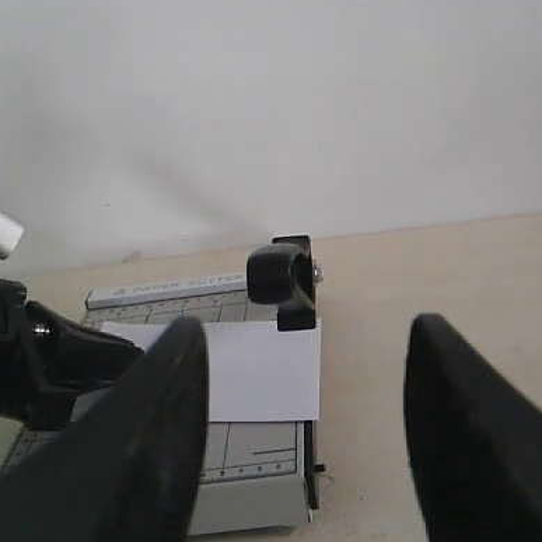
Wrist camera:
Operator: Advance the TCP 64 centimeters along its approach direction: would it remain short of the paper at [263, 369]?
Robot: No
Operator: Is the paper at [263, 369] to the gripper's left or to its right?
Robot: Left
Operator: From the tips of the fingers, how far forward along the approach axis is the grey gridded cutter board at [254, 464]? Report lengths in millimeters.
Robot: 200 millimeters
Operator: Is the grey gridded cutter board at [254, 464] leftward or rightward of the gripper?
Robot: Left
